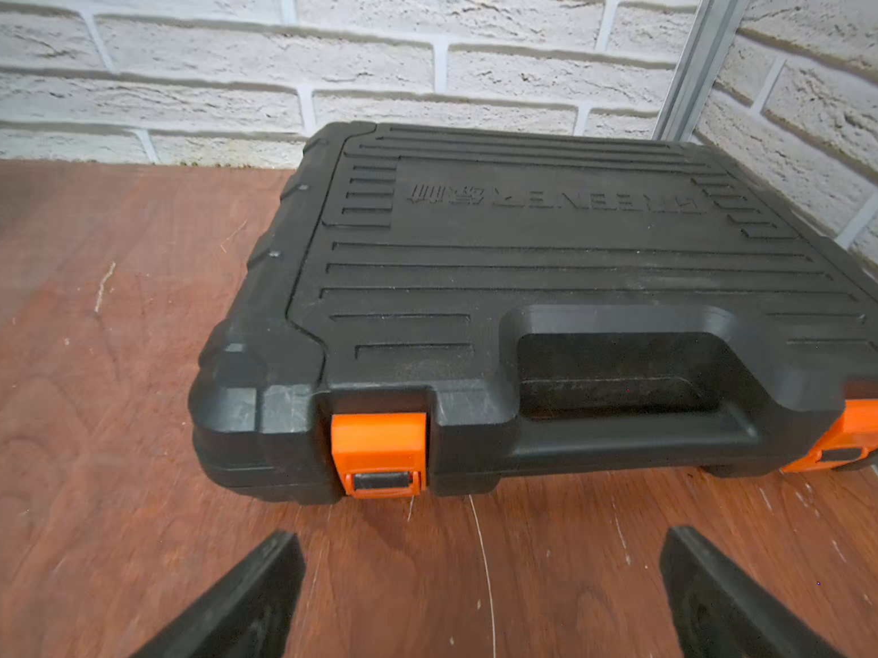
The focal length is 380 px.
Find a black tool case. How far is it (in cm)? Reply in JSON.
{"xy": [548, 265], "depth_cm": 20.1}
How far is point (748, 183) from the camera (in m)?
0.29
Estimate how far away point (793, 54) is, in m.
0.32
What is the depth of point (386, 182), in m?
0.25
